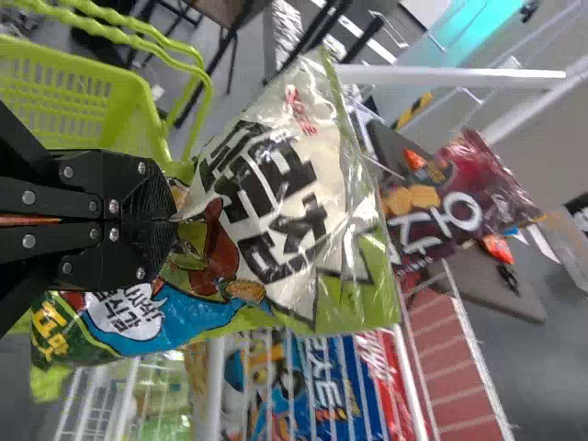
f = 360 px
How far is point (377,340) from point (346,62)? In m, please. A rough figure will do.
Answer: 2.04 m.
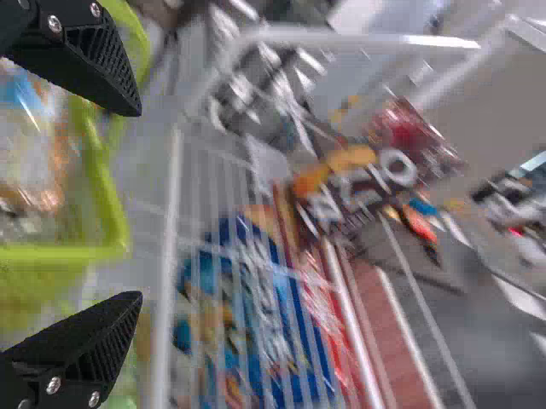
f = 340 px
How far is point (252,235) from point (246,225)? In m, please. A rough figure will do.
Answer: 0.02 m.
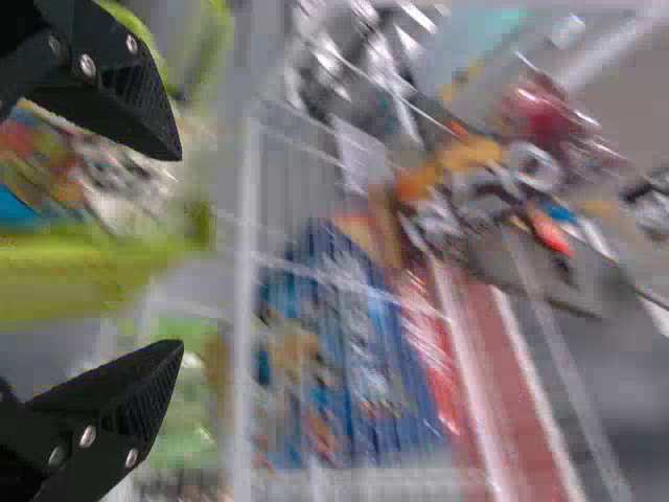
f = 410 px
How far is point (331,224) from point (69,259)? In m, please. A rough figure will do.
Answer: 0.27 m.
